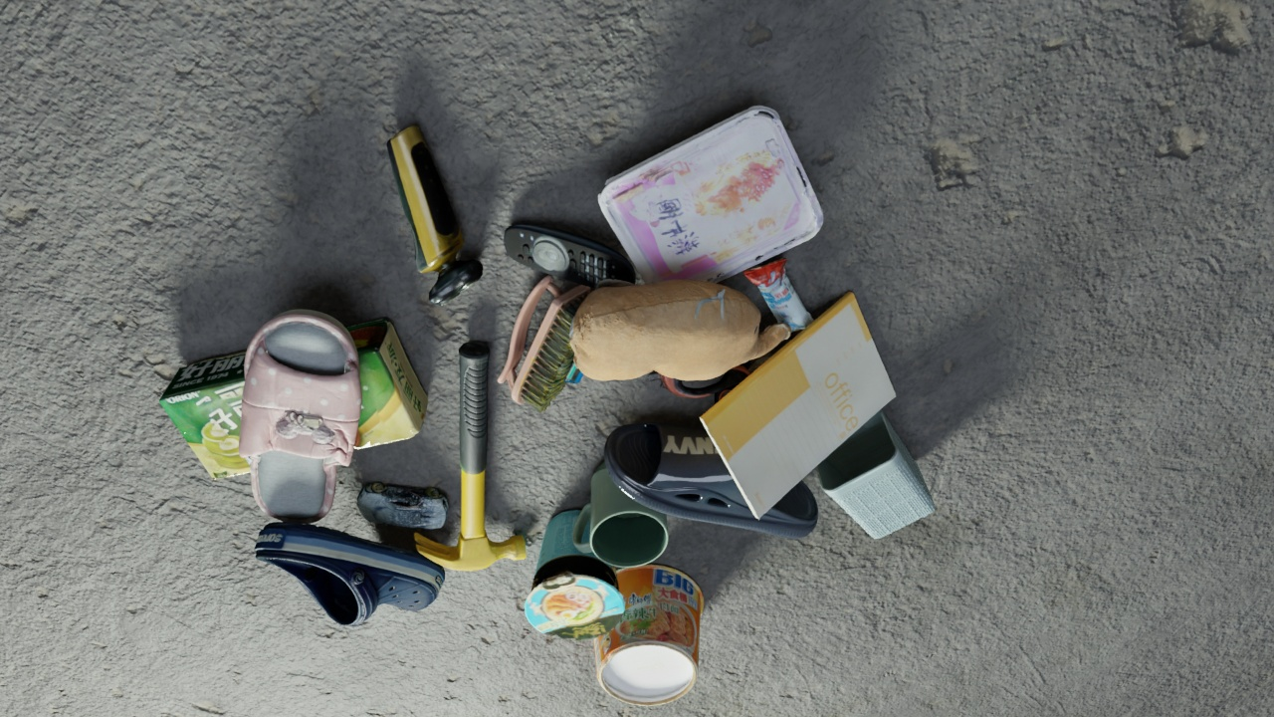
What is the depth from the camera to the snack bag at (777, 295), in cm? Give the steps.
Edges: (764, 263), (796, 332)
Physical size across the view ≈ 7.6 cm
Apparent size = √((796 − 764)² + (332 − 263)²) = 76 px
Focal length ≈ 910 px
Distance = focal length × physical size / apparent size = 910 × 7.6 / 76 = 91.0 cm
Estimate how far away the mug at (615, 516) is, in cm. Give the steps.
Edges: (590, 481), (667, 546)
Physical size across the view ≈ 11.1 cm
Apparent size = √((667 − 590)² + (546 − 481)²) = 101 px
Distance = focal length × physical size / apparent size = 910 × 11.1 / 101 = 100.0 cm
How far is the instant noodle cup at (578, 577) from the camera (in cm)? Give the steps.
Edges: (574, 508), (574, 639)
Physical size across the view ≈ 15.0 cm
Apparent size = 639 − 508 = 131 px
Distance = focal length × physical size / apparent size = 910 × 15.0 / 131 = 104.2 cm
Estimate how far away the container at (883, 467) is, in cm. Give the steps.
Edges: (852, 435), (909, 525)
Physical size across the view ≈ 11.7 cm
Apparent size = √((909 − 852)² + (525 − 435)²) = 107 px
Distance = focal length × physical size / apparent size = 910 × 11.7 / 107 = 99.5 cm
